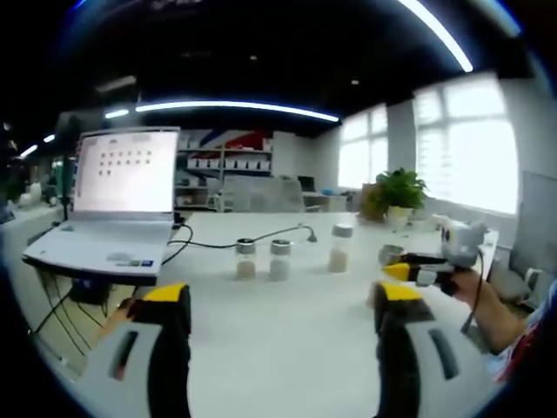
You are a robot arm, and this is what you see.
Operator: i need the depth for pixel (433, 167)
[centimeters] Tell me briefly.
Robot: Pixel (433, 167) has a depth from the camera of 191.0 cm.
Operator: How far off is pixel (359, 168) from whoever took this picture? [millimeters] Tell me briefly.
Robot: The camera is separated from pixel (359, 168) by 3620 mm.
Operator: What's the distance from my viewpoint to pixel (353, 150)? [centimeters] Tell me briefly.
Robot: The z-distance from the camera to pixel (353, 150) is 377.3 cm.
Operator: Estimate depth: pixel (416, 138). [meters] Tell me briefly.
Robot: Seen from the camera, pixel (416, 138) lies at a depth of 2.145 m.
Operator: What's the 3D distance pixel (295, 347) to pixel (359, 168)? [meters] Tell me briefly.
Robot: The actual distance between pixel (295, 347) and pixel (359, 168) is close to 3.918 m.
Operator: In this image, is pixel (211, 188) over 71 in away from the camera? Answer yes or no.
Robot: yes
